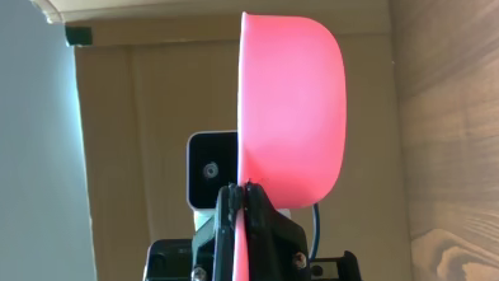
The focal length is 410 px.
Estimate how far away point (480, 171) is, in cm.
66.3
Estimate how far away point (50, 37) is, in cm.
223.6
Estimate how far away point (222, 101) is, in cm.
95.1
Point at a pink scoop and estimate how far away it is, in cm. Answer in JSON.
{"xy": [291, 60], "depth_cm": 13.0}
